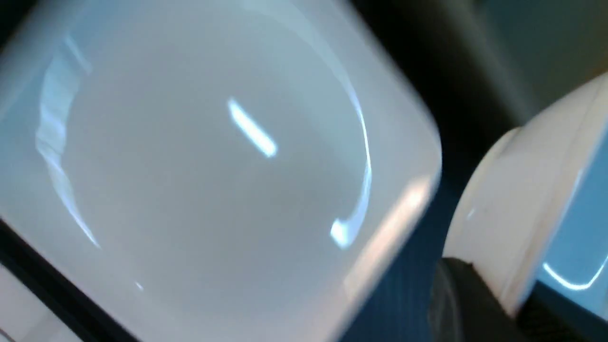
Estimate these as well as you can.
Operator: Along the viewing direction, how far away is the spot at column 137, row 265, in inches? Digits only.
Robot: 11.7
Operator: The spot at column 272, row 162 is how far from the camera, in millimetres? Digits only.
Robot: 324
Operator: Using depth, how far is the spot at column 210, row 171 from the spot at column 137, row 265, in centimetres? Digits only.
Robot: 8.1
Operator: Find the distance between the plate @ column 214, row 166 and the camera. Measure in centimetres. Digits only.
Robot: 31.1
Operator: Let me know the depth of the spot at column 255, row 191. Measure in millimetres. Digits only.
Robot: 320
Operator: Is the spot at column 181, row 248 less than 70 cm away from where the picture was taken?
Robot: yes
